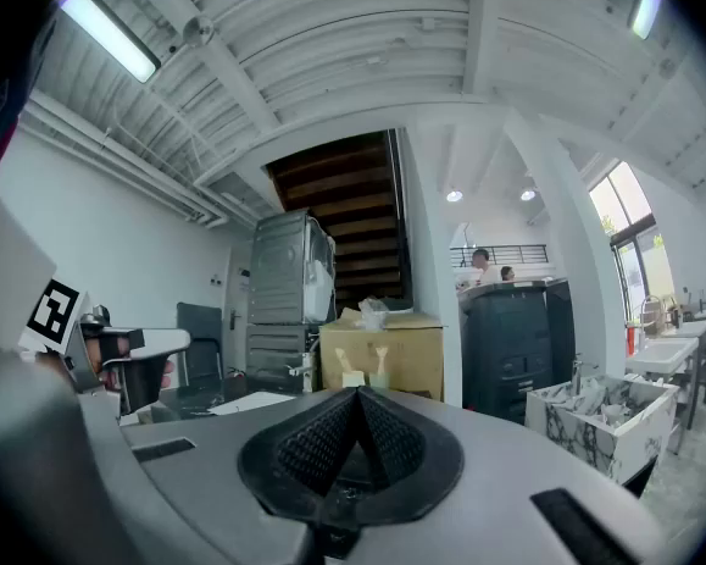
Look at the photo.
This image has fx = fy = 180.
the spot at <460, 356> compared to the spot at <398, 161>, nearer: spot at <460, 356>
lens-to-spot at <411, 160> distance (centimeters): 125
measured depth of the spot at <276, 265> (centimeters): 124
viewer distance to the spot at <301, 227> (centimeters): 126
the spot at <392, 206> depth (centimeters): 188
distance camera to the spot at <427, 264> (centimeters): 118
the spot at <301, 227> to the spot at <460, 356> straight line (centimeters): 126
